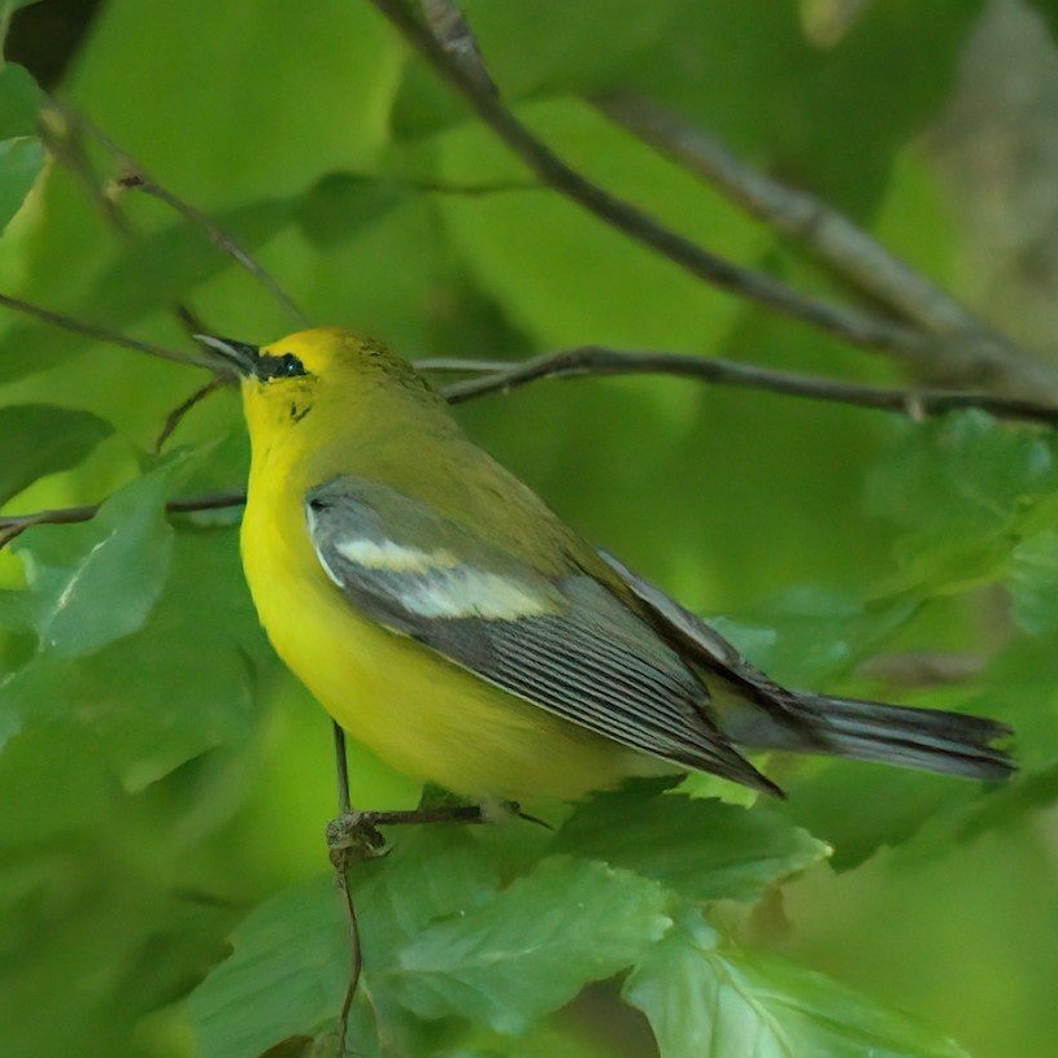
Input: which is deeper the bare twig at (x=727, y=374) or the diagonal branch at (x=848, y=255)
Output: the diagonal branch
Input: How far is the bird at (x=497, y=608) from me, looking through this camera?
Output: approximately 262 millimetres
